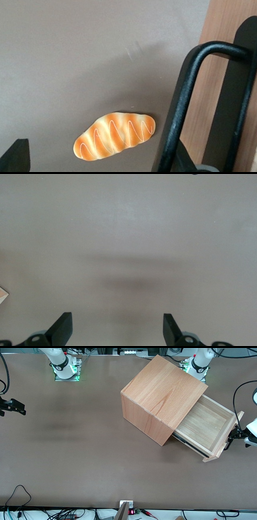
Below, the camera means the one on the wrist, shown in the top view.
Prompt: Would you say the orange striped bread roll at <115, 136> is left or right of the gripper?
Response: The orange striped bread roll at <115, 136>? right.

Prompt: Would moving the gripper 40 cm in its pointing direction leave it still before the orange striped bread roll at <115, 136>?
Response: no

